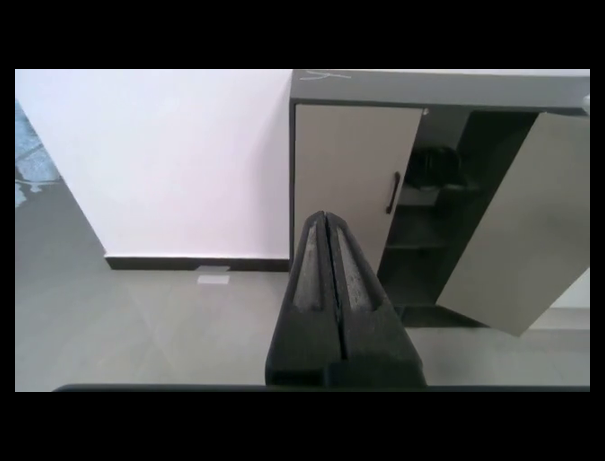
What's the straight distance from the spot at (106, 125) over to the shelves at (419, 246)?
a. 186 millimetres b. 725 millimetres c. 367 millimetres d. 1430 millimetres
b
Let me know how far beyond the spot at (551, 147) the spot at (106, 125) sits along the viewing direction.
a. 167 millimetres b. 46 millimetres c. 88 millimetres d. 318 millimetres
a
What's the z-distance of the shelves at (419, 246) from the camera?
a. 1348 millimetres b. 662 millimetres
b
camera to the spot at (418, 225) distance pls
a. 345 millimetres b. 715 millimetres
b
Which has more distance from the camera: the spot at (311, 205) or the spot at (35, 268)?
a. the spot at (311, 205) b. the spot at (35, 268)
b
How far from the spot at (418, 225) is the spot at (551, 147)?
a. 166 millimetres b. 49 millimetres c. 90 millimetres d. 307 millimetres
d
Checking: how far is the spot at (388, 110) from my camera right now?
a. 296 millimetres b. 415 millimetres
b
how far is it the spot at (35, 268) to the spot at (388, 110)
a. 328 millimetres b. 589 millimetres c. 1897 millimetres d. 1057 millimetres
d
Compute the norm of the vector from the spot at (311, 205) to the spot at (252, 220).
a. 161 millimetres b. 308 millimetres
b
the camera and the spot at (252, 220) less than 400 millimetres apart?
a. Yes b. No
b
